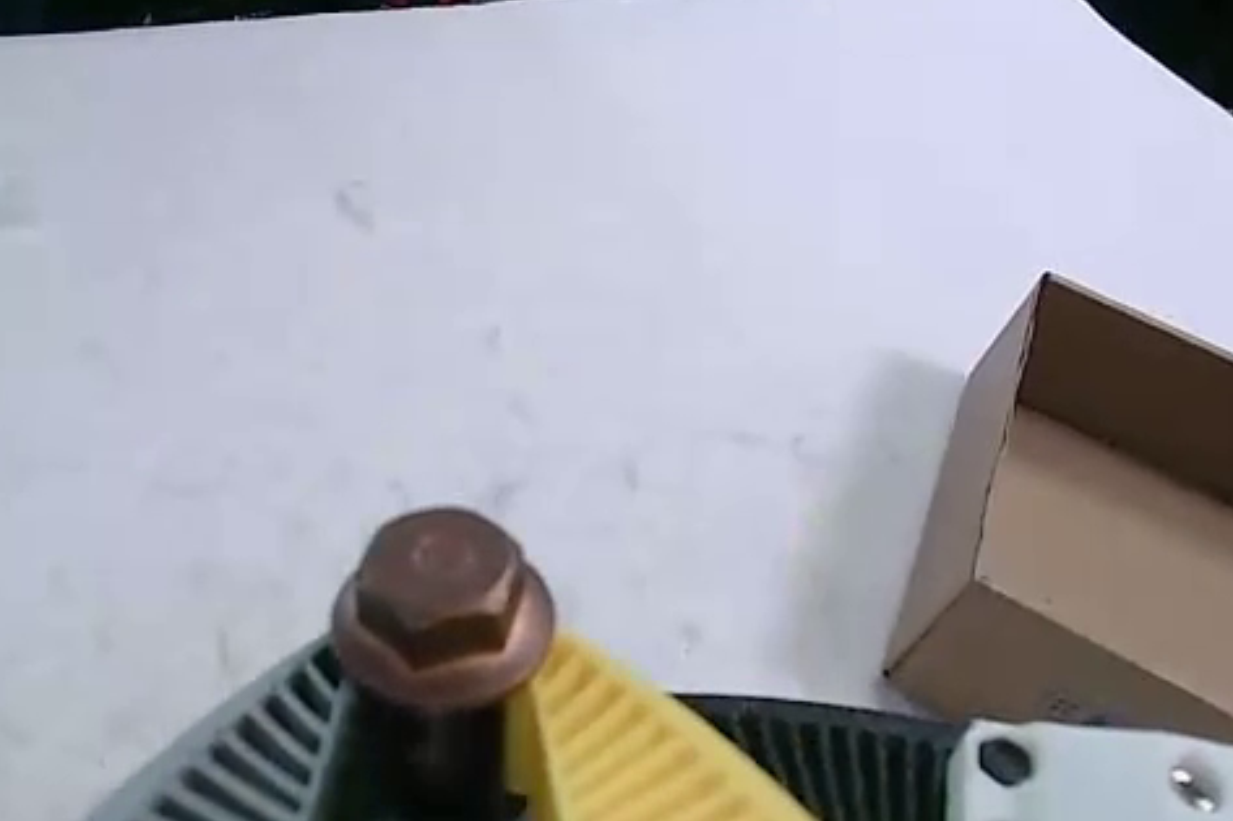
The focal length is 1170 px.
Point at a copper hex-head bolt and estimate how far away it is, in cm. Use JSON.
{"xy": [444, 616], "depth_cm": 11.2}
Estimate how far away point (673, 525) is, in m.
0.36
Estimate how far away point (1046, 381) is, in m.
0.46
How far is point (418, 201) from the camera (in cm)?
44.9
